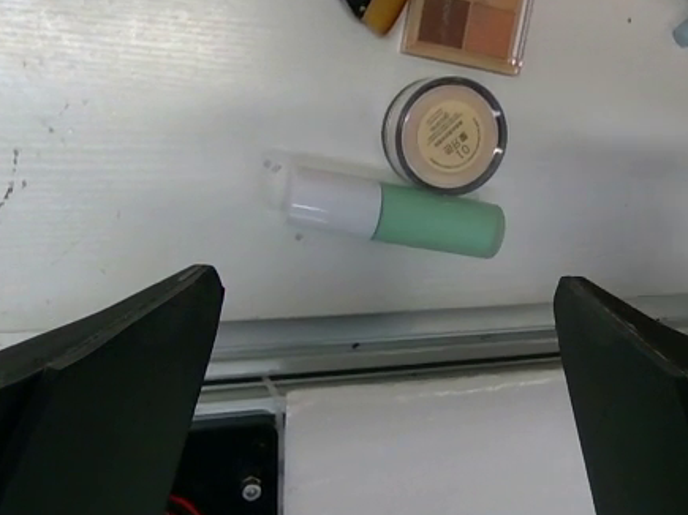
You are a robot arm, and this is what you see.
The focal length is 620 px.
Q1. If this photo were printed as a transparency, would the square palette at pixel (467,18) appear on the left or right when viewed face-down?
A1. left

Q2. To slide the square palette to the horizontal centre of the photo, which way should it move, left or right?
A2. left

